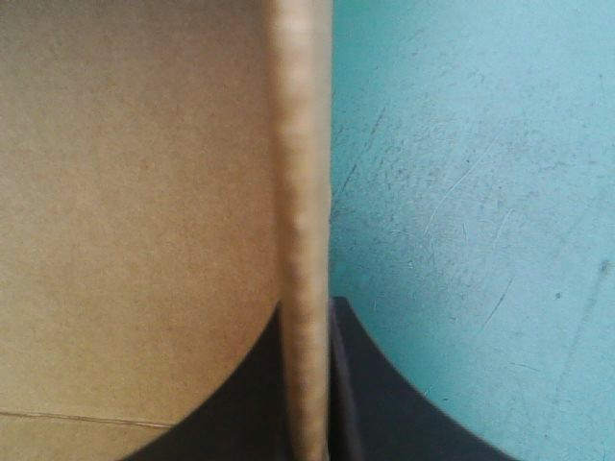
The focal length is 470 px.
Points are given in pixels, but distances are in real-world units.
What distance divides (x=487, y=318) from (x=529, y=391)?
5.4 centimetres

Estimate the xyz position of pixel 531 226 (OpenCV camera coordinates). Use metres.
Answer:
(0.166, 0.013, 0.353)

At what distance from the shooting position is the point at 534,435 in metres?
0.321

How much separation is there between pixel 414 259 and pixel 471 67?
6.54 inches

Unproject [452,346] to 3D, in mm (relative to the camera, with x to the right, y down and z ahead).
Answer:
(105, 100, 345)

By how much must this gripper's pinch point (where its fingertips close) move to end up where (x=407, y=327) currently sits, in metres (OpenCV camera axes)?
(0.074, 0.057, 0.232)

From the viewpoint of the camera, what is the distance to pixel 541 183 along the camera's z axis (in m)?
0.359

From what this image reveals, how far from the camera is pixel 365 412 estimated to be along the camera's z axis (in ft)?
0.236

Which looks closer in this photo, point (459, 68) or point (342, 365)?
point (342, 365)

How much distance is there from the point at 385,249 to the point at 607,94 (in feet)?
0.674

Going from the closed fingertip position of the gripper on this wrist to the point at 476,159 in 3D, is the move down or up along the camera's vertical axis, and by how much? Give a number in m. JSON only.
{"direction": "up", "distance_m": 0.070}

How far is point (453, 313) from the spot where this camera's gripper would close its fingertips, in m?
0.256

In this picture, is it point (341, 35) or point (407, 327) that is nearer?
point (407, 327)

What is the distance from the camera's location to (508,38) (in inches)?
15.44

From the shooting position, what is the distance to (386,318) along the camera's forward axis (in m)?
0.359

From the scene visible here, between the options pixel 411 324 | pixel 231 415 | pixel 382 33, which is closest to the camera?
pixel 231 415

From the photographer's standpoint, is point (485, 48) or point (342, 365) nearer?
point (342, 365)

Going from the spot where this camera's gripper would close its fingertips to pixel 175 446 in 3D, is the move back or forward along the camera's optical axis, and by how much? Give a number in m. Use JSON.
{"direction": "back", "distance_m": 0.060}

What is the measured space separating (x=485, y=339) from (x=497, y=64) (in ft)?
0.713

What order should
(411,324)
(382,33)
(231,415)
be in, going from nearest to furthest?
(231,415), (411,324), (382,33)

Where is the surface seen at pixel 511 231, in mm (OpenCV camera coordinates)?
(153, 18, 355)

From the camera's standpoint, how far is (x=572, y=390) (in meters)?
0.323

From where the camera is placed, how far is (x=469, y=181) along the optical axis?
371 millimetres

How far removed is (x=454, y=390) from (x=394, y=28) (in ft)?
0.975

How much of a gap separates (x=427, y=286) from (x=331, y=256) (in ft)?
0.254

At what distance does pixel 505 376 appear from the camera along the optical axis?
334mm

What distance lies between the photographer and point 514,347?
1.105 feet
